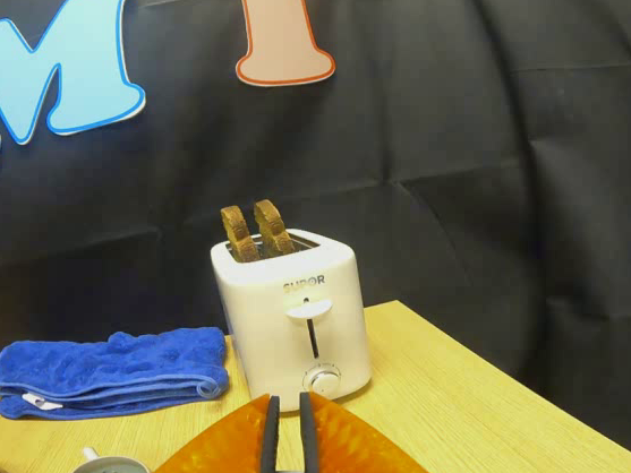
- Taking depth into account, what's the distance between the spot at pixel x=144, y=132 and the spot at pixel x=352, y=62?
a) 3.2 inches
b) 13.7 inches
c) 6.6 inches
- b) 13.7 inches
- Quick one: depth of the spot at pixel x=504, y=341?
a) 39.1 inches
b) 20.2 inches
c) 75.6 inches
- b) 20.2 inches
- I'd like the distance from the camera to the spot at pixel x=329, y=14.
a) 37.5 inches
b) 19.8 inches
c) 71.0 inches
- b) 19.8 inches
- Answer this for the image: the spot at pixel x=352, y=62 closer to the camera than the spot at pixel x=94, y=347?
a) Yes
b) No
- b) No
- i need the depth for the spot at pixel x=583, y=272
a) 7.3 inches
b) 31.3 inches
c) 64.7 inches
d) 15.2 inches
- d) 15.2 inches
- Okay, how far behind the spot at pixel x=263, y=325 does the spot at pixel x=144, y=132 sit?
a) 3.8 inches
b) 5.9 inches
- b) 5.9 inches
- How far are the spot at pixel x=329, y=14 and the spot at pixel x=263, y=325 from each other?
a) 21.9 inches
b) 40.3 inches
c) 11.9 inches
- a) 21.9 inches
